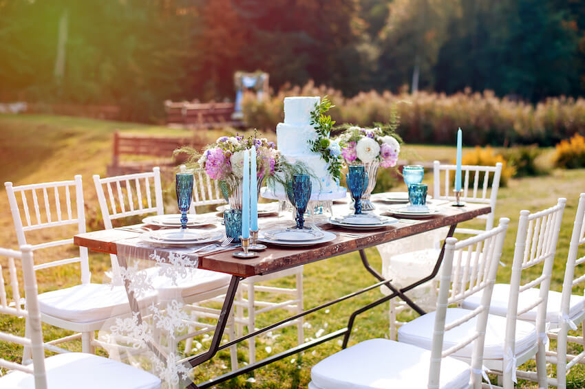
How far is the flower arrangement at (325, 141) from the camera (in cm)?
271.9
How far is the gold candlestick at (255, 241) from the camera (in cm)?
222.9
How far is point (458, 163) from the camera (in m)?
3.324
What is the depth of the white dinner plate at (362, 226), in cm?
265.8
